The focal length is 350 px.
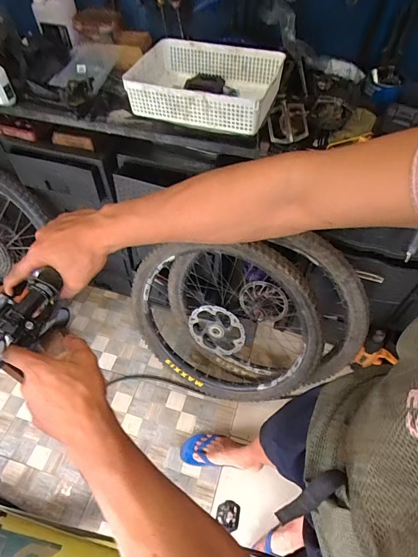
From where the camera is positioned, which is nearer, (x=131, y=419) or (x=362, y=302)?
(x=362, y=302)

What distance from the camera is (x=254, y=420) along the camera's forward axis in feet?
4.26

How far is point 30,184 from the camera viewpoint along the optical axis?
1.19 m

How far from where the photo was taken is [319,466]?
1.561 ft

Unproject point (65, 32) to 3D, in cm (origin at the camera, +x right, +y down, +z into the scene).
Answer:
(-45.5, -78.0, 111.5)

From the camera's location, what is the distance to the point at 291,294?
103.2 cm

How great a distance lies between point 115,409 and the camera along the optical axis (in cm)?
135.0

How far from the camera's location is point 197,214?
1.229 feet

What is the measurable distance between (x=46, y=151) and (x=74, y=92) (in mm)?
199

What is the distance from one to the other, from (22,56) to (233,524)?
1.46 m

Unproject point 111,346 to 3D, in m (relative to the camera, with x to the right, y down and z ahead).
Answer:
(-0.413, 0.290, 1.499)

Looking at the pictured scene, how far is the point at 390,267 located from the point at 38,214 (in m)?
1.15

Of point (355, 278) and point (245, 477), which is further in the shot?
point (245, 477)

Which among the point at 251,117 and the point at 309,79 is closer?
the point at 251,117

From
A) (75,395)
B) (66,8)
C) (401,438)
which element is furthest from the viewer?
(66,8)

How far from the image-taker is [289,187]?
32.6 centimetres

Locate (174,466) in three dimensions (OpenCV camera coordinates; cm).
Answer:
(-11.9, 65.4, 122.6)

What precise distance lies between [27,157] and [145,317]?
65.2 cm

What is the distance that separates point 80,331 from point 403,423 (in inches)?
58.91

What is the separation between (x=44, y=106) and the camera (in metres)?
1.03

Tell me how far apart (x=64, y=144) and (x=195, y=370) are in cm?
92.6

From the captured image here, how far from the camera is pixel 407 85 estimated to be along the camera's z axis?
38.42 inches

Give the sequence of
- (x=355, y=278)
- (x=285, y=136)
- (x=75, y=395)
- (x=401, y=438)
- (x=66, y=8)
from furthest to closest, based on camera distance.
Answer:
(x=66, y=8)
(x=355, y=278)
(x=285, y=136)
(x=75, y=395)
(x=401, y=438)
